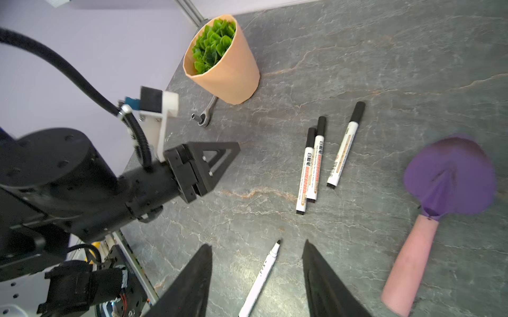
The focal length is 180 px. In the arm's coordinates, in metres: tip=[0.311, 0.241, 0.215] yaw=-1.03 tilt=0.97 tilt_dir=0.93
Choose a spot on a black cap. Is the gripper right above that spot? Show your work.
Black cap: at (357, 115)
Going straight down, the gripper lands at: (322, 240)
Error right in the image ≈ 0.079 m
Error up in the image ≈ 0.168 m
Image right, in the arm's axes = (cos(yaw), sin(yaw)) = (cos(-1.03), sin(-1.03)) = (0.515, -0.857)
Image up, in the arm's axes = (-sin(yaw), cos(yaw)) = (0.857, 0.515)
Move = error right × image right + error up × image up = 0.079 × (0.515, -0.857) + 0.168 × (0.857, 0.515) = (0.185, 0.019) m
New position = tip + move = (0.311, 0.241) + (0.185, 0.019) = (0.496, 0.260) m
Length of the move = √(0.185² + 0.019²) = 0.186 m
Lined up (within 0.02 m)? 0.186 ≥ 0.02, so no
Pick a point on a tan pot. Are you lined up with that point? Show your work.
Tan pot: at (231, 79)
Going straight down, the gripper lands at: (322, 240)
Error right in the image ≈ -0.118 m
Error up in the image ≈ 0.272 m
Image right, in the arm's axes = (cos(yaw), sin(yaw)) = (cos(-1.03), sin(-1.03)) = (0.515, -0.857)
Image up, in the arm's axes = (-sin(yaw), cos(yaw)) = (0.857, 0.515)
Move = error right × image right + error up × image up = -0.118 × (0.515, -0.857) + 0.272 × (0.857, 0.515) = (0.172, 0.241) m
New position = tip + move = (0.311, 0.241) + (0.172, 0.241) = (0.483, 0.482) m
Length of the move = √(0.172² + 0.241²) = 0.296 m
Lined up (within 0.02 m)? 0.296 ≥ 0.02, so no
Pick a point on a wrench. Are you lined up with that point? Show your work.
Wrench: at (203, 119)
Going straight down, the gripper lands at: (322, 240)
Error right in the image ≈ -0.251 m
Error up in the image ≈ 0.264 m
Image right, in the arm's axes = (cos(yaw), sin(yaw)) = (cos(-1.03), sin(-1.03)) = (0.515, -0.857)
Image up, in the arm's axes = (-sin(yaw), cos(yaw)) = (0.857, 0.515)
Move = error right × image right + error up × image up = -0.251 × (0.515, -0.857) + 0.264 × (0.857, 0.515) = (0.097, 0.351) m
New position = tip + move = (0.311, 0.241) + (0.097, 0.351) = (0.408, 0.592) m
Length of the move = √(0.097² + 0.351²) = 0.364 m
Lined up (within 0.02 m)? 0.364 ≥ 0.02, so no
